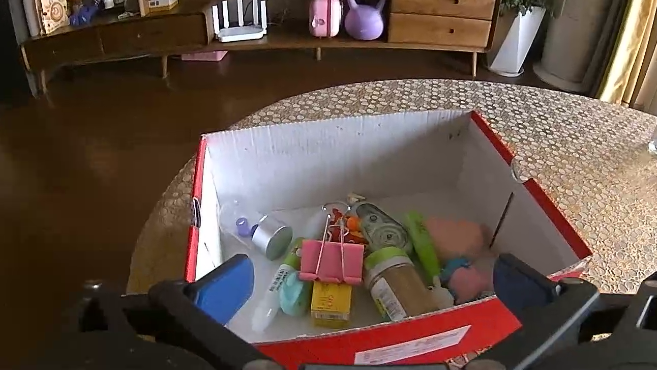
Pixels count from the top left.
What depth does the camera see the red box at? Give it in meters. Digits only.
0.220
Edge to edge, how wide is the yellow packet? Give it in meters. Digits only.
0.031
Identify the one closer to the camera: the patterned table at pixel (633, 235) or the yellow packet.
yellow packet
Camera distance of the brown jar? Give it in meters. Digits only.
0.295
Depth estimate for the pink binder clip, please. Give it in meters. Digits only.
0.298
